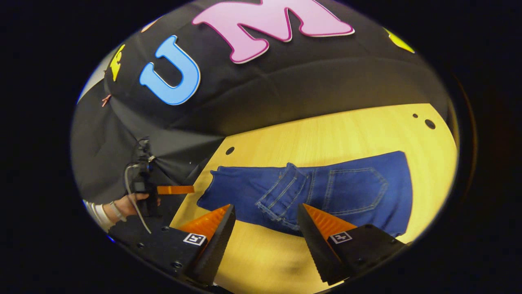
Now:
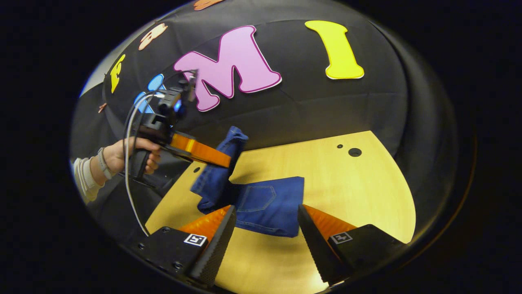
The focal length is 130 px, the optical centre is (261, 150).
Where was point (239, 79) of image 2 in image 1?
[297, 21]
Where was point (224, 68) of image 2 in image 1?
[273, 10]
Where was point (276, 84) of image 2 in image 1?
[348, 33]
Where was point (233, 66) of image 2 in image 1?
[286, 8]
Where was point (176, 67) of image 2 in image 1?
[196, 22]
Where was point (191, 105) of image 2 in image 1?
[220, 62]
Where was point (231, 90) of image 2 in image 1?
[287, 31]
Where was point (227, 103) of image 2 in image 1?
[280, 49]
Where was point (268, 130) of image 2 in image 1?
[338, 89]
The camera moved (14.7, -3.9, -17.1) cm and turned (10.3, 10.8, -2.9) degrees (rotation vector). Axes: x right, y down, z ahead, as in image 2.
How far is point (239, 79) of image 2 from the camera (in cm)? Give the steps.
Match in image 1: (297, 21)
Lens distortion: too large to triangulate
Estimated depth ~ 38.7 cm
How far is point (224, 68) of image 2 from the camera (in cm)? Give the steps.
Match in image 1: (273, 10)
Lens distortion: too large to triangulate
Estimated depth ~ 35.6 cm
